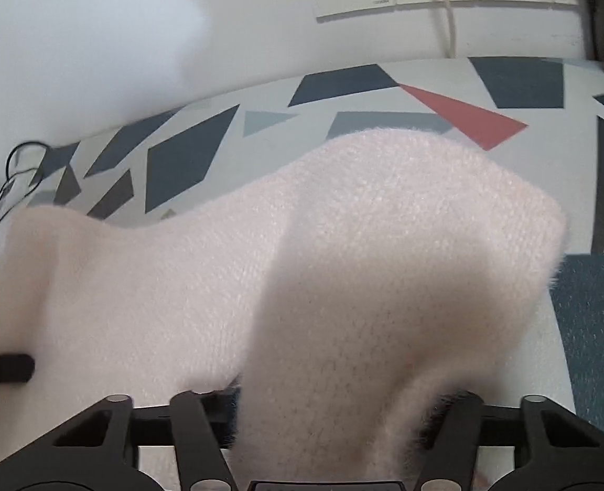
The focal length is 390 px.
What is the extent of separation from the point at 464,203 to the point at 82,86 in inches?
21.88

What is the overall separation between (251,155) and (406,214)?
0.778ft

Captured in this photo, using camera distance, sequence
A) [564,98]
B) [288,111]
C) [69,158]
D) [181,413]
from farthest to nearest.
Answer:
[69,158]
[288,111]
[564,98]
[181,413]

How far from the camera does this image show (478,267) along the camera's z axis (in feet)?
0.332

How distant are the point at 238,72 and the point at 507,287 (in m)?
0.421

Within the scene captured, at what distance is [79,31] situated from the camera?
0.404 metres

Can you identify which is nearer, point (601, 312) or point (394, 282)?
point (394, 282)

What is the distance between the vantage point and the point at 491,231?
0.107 metres

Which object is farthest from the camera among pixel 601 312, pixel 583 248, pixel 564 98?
pixel 564 98

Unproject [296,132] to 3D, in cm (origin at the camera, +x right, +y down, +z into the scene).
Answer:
(-0.5, -9.8, 33.0)

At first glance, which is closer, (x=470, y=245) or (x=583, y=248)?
(x=470, y=245)

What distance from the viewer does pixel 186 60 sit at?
1.410 feet

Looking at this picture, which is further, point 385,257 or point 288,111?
point 288,111

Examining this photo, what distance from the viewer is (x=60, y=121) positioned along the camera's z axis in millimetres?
517

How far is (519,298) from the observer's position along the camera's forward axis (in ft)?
0.325

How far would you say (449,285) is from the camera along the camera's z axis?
99mm

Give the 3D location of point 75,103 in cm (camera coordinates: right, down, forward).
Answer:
(-33.9, -21.9, 49.1)

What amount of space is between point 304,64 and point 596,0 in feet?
1.107

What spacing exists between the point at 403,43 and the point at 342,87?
0.300ft

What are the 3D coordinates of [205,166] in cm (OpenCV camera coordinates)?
(-8.6, -7.1, 33.8)

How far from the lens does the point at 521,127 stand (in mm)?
257

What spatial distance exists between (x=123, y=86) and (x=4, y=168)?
369 millimetres

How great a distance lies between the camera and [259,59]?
41.8 cm
